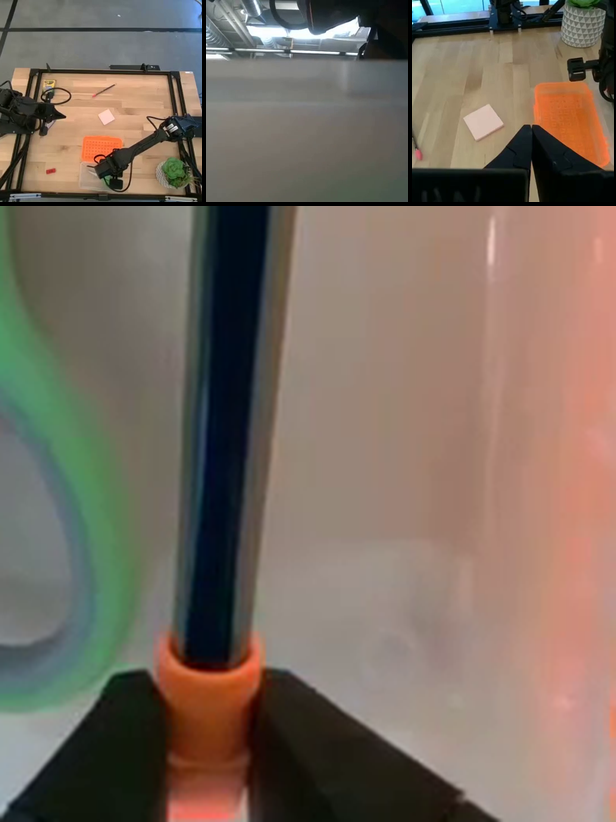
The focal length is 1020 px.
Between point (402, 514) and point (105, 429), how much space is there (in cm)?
3.7

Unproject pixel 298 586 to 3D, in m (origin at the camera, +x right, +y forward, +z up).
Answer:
(-0.002, 0.132, -0.009)

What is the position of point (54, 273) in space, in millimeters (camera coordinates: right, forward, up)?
(-30, 116, 28)

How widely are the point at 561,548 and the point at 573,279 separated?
32mm

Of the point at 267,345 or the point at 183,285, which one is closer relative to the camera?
the point at 267,345

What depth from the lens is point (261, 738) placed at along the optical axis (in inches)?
3.73

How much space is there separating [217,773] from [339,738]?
0.059 ft

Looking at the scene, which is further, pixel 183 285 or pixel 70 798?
pixel 183 285

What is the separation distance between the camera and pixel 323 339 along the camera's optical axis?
0.121 m

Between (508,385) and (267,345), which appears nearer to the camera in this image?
(267,345)

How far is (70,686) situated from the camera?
12.7 cm

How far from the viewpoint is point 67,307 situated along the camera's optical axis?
0.386 ft

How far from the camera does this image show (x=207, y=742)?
0.099m

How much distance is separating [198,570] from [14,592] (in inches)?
1.79

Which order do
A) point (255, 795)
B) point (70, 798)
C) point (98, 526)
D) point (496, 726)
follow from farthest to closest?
point (496, 726)
point (98, 526)
point (255, 795)
point (70, 798)

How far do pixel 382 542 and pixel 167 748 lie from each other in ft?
0.161

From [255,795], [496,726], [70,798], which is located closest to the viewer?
[70,798]

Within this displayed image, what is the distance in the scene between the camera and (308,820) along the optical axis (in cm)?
8.2

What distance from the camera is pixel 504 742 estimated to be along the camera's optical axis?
139 mm

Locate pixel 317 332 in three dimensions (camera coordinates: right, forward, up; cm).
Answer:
(0.1, 12.0, 2.1)

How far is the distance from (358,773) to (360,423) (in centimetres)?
5.3

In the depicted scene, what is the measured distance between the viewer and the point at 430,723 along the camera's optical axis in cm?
13.9

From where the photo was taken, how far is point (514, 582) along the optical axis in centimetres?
13.1
